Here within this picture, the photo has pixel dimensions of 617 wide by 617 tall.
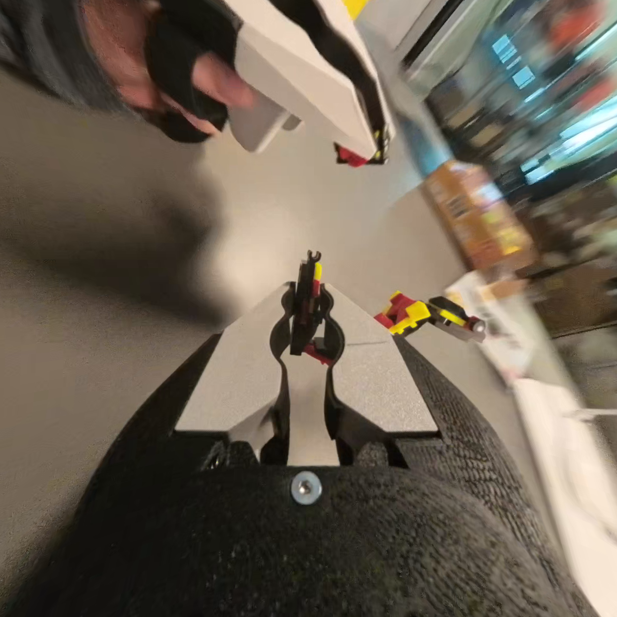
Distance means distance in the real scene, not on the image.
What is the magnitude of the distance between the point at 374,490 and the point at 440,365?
0.240 m

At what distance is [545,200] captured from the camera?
9.844 feet

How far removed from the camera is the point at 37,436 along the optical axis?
101mm

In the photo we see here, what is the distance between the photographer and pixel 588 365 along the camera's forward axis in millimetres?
2893

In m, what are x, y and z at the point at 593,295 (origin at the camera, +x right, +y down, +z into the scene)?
(2.148, -0.098, 1.949)

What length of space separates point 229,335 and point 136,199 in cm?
11.9

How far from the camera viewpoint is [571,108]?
11.305ft

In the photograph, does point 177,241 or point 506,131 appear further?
point 506,131

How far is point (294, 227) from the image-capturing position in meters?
0.218

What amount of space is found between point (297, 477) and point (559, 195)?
4227 millimetres

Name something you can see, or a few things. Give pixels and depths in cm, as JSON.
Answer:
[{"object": "desk", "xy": [133, 334], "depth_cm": 12.9}]

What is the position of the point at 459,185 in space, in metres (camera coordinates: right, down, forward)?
(0.213, -0.174, 0.365)

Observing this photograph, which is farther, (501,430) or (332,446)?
(501,430)

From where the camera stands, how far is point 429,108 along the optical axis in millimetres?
3151

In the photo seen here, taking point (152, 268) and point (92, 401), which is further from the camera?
point (152, 268)

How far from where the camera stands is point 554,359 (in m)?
0.433

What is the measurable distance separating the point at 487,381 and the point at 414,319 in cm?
23.4

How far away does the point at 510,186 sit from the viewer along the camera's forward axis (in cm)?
340.9
